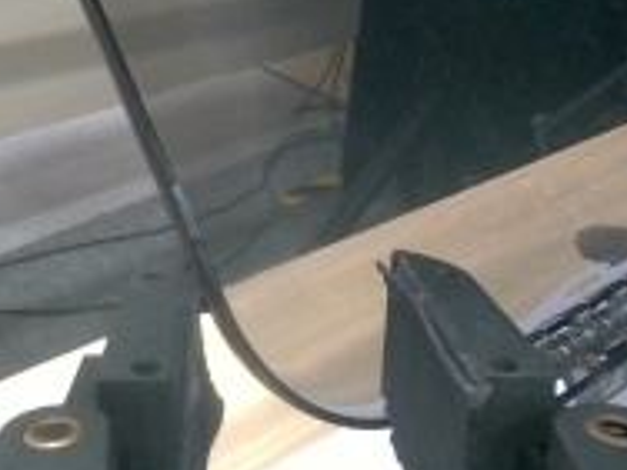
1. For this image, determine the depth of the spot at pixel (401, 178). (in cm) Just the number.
16.4
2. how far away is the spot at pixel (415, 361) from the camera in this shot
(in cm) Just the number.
9.4
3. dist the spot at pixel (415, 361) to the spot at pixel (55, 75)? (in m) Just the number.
1.345
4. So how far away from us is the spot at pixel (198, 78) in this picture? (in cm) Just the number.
13.0
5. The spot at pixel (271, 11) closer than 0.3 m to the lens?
yes
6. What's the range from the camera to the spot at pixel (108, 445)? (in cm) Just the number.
6.7
